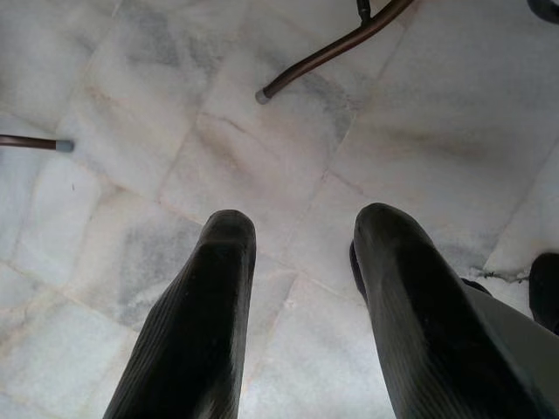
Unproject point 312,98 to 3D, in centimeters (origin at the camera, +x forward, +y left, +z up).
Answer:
(66.7, -5.8, 20.7)

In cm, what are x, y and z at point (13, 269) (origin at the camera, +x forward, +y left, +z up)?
(74.2, 56.1, -12.7)

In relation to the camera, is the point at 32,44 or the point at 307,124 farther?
the point at 32,44

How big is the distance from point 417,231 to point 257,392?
645mm

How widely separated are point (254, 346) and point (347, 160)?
383mm

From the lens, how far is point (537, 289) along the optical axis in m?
0.59

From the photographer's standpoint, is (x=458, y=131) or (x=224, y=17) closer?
(x=458, y=131)

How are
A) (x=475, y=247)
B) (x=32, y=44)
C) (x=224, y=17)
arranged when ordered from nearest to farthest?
(x=475, y=247), (x=224, y=17), (x=32, y=44)

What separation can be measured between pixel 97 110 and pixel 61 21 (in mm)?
241

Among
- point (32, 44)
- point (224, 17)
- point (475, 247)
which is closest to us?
point (475, 247)

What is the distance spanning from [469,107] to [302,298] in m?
0.46

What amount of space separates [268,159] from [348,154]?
14.8 cm

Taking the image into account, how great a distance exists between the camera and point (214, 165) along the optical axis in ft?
2.26

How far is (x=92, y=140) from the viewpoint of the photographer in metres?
0.73

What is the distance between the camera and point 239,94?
0.69 meters

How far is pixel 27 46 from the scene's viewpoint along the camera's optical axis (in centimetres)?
79.9

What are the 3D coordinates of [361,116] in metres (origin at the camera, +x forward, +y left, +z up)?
(0.652, -0.147, 0.169)

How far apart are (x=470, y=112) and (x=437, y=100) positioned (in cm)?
6.1

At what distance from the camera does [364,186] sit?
645 millimetres

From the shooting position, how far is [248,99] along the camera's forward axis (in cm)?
68.6

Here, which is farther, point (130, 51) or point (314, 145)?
point (130, 51)

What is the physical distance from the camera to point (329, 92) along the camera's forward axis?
66.3cm

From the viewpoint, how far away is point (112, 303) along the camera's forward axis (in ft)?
2.31
